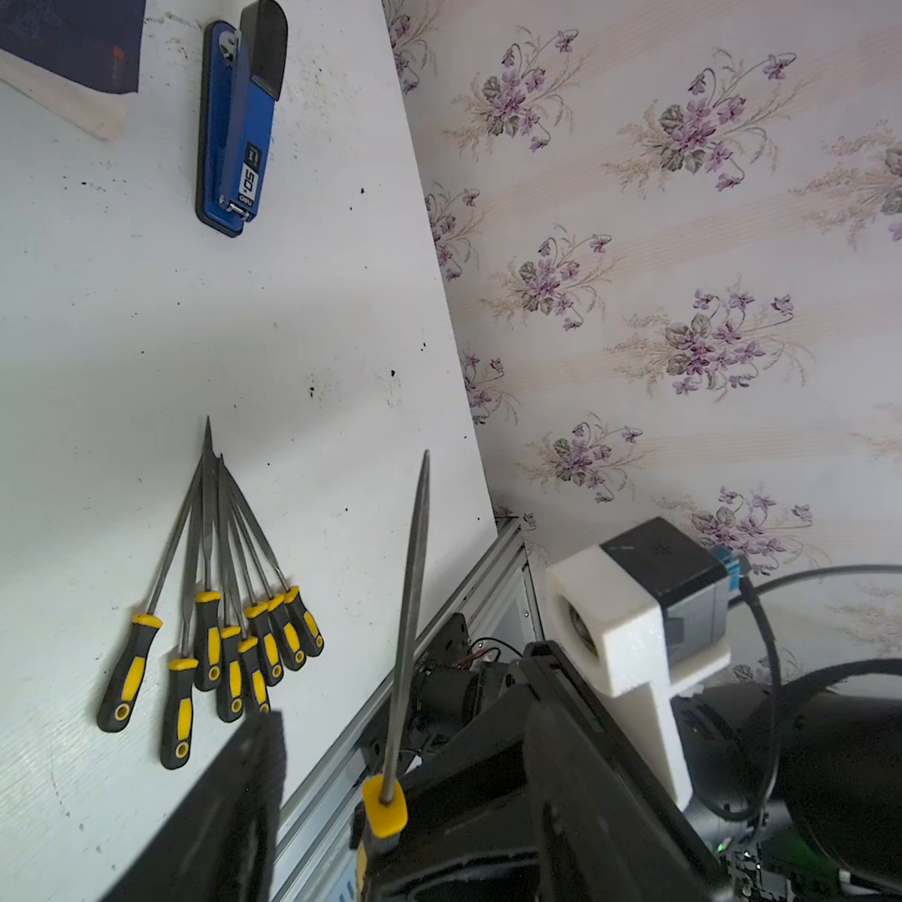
<question>How far must I translate sideways so my jaws align with the blue stapler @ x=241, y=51? Measure in inches. Roughly is fine.</question>
<answer>Left: 5 inches</answer>
<question>To point my fingers straight at the blue stapler, up or down in my image?</question>
<answer>Up</answer>
<question>Depth of the blue stapler from the viewer? Measure in inches. Roughly is fine.</question>
<answer>15 inches</answer>
